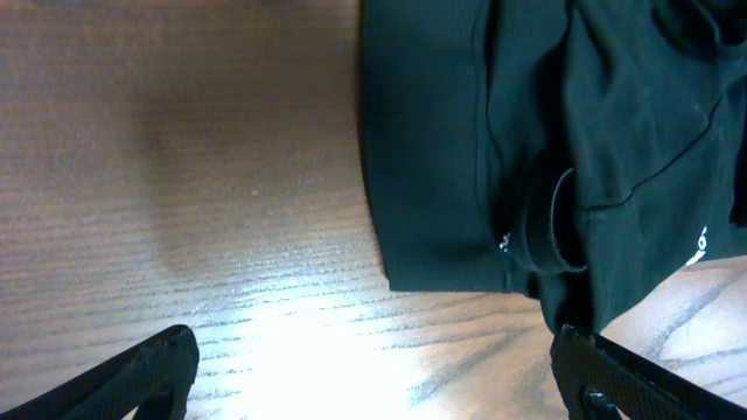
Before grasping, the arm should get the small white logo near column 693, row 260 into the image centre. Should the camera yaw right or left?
right
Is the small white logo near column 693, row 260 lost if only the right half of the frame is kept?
no
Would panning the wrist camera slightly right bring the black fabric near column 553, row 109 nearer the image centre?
yes
